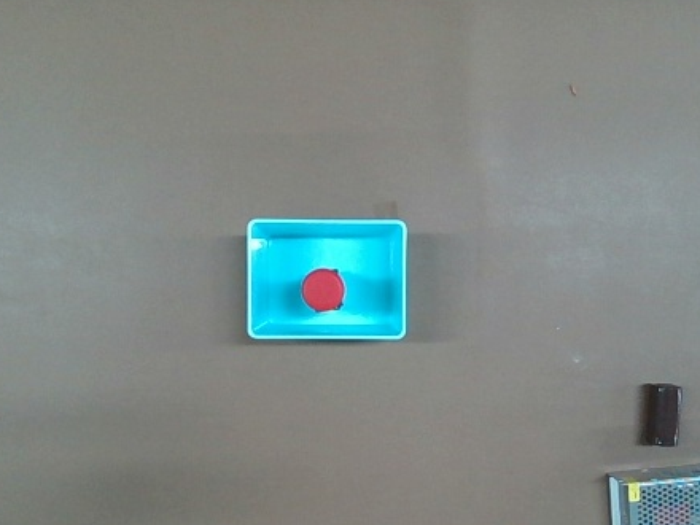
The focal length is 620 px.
The range from the camera to the spot at [120, 346] is 0.629 metres.
In this image, the depth of the spot at [256, 13] is roughly 0.643 metres.
The spot at [614, 474] is at a depth of 0.617 metres.
In the real scene, the spot at [490, 185] and the spot at [595, 479] are separated by 0.325 metres, point to point.
Judging by eye, the spot at [323, 346] is 0.627 metres from the camera.
The photo places the spot at [490, 185] at a depth of 0.633 metres.
The spot at [595, 479] has a depth from the camera of 0.618 metres.
